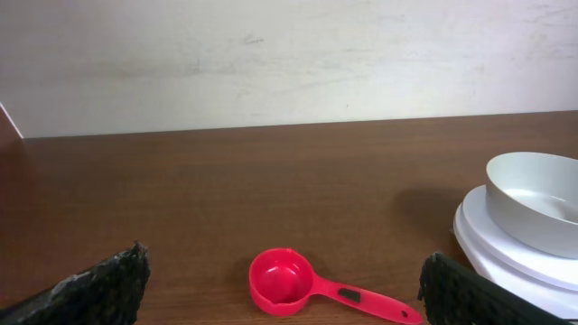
Query: The bowl at (533, 177) lands on which side, right or left, if the image is flipped side-to-side?
Result: left
Query: If the bowl at (533, 177) were pushed directly toward the centre of the photo, which way would it move in the image, left or right?
Result: left
Query: Should a person facing the camera turn left to look at the scale at (536, 274)?
Result: yes
